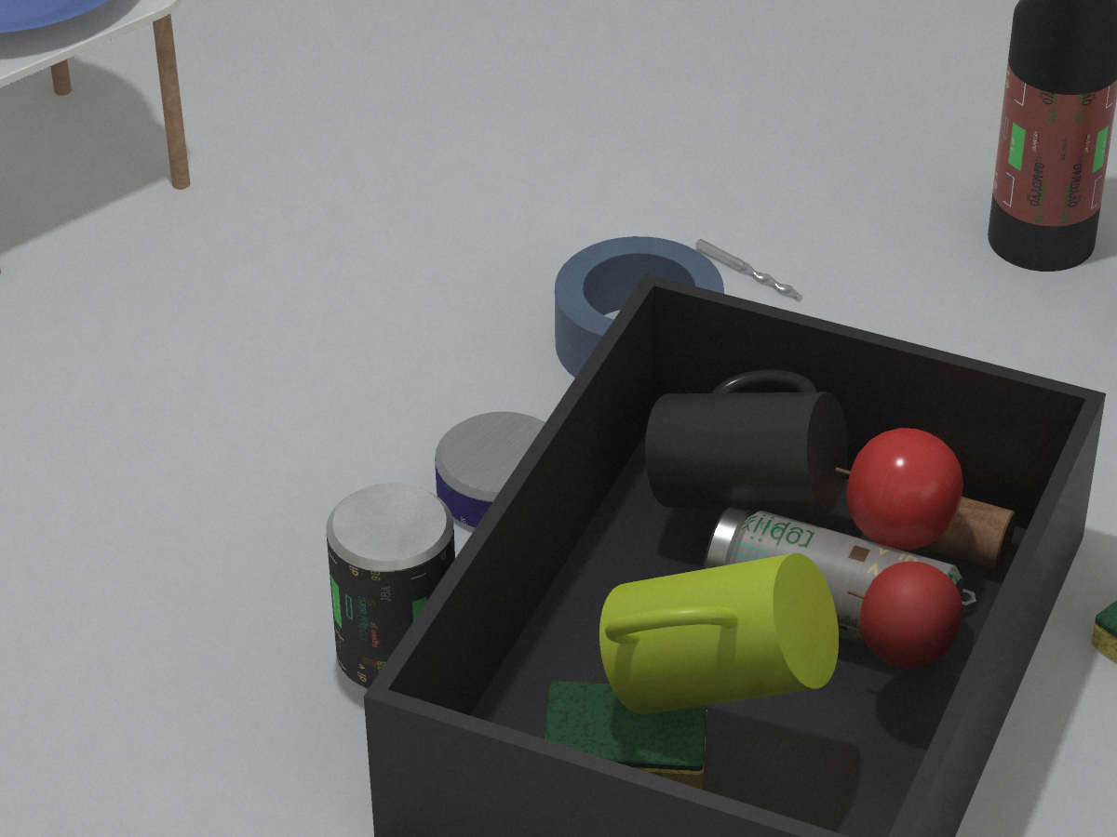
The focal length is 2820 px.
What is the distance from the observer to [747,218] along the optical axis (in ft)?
6.674

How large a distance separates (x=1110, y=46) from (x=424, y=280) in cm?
49.6

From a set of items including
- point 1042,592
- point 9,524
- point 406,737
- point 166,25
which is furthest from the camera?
point 166,25

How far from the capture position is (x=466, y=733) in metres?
1.500

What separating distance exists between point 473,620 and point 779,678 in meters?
0.193

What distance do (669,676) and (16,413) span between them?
54.8 centimetres

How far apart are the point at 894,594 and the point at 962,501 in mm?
163

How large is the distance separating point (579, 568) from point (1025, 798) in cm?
31.6

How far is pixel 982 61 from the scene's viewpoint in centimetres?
218.3

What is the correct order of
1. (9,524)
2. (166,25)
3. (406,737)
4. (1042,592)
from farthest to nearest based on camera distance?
(166,25) > (9,524) > (1042,592) > (406,737)

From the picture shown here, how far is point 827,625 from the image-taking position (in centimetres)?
157.4

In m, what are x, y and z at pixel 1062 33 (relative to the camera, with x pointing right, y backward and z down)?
(0.332, -1.861, -0.254)

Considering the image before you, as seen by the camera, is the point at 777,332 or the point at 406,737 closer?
the point at 406,737

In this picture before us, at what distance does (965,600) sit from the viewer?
1.734 metres

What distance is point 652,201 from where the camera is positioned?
205.0 cm

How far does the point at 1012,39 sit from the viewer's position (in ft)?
6.231

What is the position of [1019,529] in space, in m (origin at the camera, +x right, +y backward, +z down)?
(0.291, -1.782, 0.070)

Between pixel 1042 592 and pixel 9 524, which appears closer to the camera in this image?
pixel 1042 592

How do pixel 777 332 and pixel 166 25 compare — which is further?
pixel 166 25

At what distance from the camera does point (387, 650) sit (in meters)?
1.653

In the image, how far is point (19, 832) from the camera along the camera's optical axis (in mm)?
1603

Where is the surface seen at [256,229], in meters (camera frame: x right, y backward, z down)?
(-0.217, -2.028, -0.136)

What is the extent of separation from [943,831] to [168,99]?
2.669 ft
